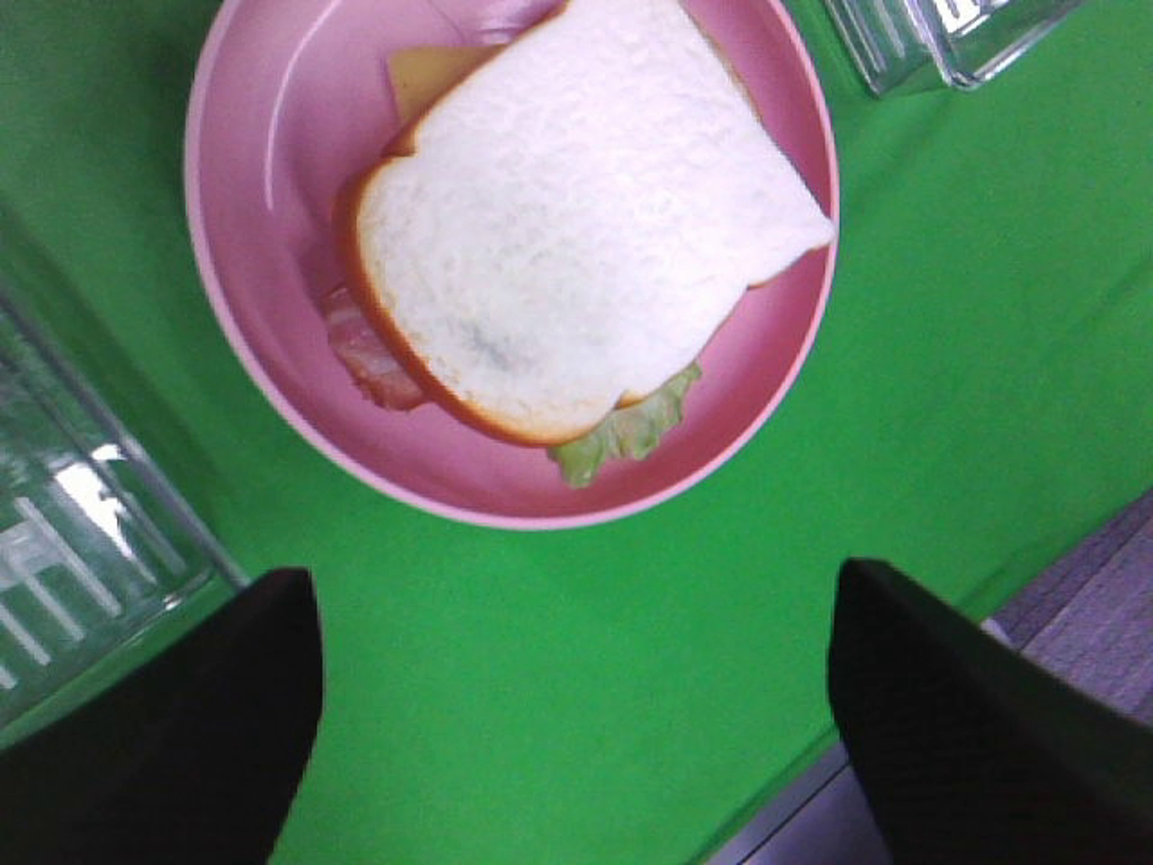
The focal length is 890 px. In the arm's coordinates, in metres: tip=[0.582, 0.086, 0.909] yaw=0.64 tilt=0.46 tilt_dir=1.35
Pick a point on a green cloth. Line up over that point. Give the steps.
Green cloth: pixel (590, 694)
Where the gripper would land: (380, 465)
Offset right in the picture ≈ 0.081 m
Offset up in the picture ≈ -0.091 m
Picture right, in the arm's axes = (cos(yaw), sin(yaw)) = (cos(0.64), sin(0.64)) = (0.802, 0.597)
Picture up, in the arm's axes = (-sin(yaw), cos(yaw)) = (-0.597, 0.802)
Move = offset right * picture right + offset up * picture up = 0.081 * (0.802, 0.597) + (-0.091) * (-0.597, 0.802) = (0.119, -0.025) m
Target = tip + move = (0.582, 0.086) + (0.119, -0.025) = (0.701, 0.061) m
Length of the move = sqrt(0.119^2 + (-0.025)^2) = 0.122 m
Lined up to begin with (within 0.02 m)? 0.122 >= 0.02, so no
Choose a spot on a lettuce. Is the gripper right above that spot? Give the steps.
Lettuce: pixel (631, 431)
Where the gripper would land: (380, 465)
Offset right in the picture ≈ 0.075 m
Offset up in the picture ≈ 0.009 m
Picture right, in the arm's axes = (cos(yaw), sin(yaw)) = (cos(0.64), sin(0.64)) = (0.802, 0.597)
Picture up, in the arm's axes = (-sin(yaw), cos(yaw)) = (-0.597, 0.802)
Move = offset right * picture right + offset up * picture up = 0.075 * (0.802, 0.597) + 0.009 * (-0.597, 0.802) = (0.055, 0.052) m
Target = tip + move = (0.582, 0.086) + (0.055, 0.052) = (0.637, 0.138) m
Length of the move = sqrt(0.055^2 + 0.052^2) = 0.076 m
Lined up (within 0.02 m)? 0.076 >= 0.02, so no
